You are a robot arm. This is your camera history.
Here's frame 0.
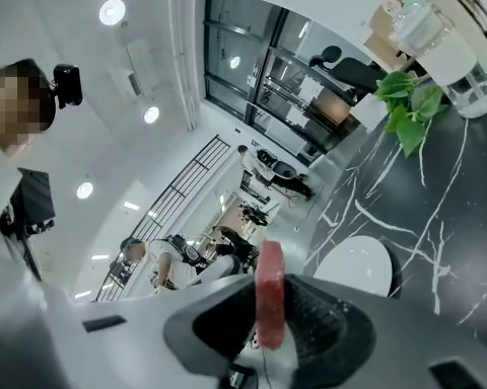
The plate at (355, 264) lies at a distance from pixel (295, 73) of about 12 feet.
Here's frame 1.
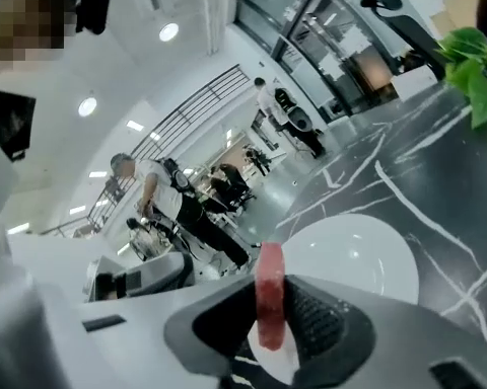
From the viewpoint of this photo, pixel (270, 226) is 6 feet away.
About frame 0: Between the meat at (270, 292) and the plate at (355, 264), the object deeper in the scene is the plate.
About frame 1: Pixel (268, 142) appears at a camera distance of 15 feet.
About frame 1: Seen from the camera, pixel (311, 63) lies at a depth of 9 feet.
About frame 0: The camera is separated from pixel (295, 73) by 9 feet.
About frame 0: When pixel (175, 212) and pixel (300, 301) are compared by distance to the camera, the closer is pixel (300, 301).
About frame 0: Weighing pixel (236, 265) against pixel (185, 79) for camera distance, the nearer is pixel (236, 265).
